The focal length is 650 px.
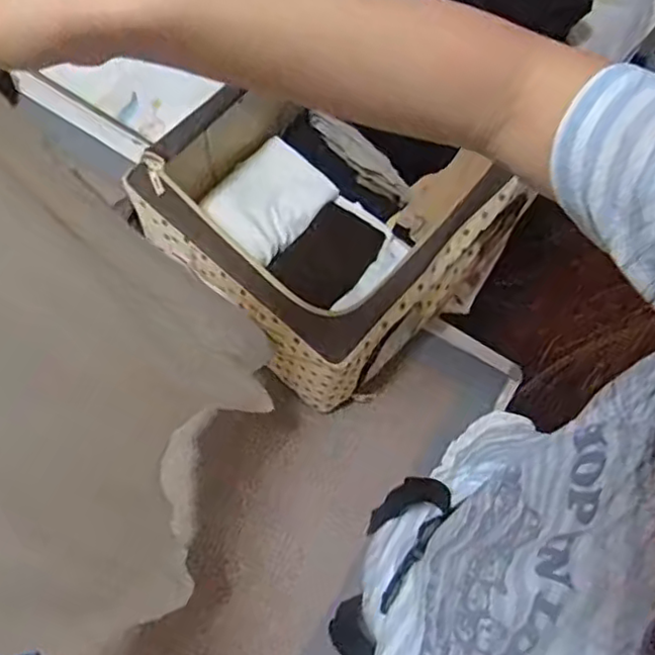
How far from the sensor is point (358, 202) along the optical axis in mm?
1081

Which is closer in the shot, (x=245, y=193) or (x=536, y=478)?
(x=536, y=478)

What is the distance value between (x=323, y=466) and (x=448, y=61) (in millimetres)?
798

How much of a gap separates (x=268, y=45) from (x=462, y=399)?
821 millimetres

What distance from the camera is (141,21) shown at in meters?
0.285

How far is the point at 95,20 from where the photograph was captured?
0.279 meters

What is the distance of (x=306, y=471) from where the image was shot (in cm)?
103.5

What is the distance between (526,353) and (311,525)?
0.454 metres

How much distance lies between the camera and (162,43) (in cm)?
29.7

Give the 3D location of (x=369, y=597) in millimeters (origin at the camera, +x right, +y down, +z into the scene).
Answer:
(37, 240, 576)

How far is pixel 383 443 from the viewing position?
1.052m

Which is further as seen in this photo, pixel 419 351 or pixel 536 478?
pixel 419 351

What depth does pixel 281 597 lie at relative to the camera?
3.228 feet

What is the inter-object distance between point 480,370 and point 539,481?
2.301ft

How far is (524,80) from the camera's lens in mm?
339

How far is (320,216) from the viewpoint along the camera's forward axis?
3.542 feet

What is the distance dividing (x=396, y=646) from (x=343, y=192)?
76.8 cm

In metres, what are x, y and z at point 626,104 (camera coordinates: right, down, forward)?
(0.139, -0.103, 0.303)

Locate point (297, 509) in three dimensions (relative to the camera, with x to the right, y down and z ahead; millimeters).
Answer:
(-47, 288, 1025)

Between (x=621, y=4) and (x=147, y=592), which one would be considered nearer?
(x=147, y=592)

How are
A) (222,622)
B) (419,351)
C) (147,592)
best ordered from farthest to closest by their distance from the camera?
(419,351), (222,622), (147,592)

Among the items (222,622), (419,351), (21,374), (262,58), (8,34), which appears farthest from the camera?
(419,351)

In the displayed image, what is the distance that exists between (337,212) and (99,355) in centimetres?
61.3
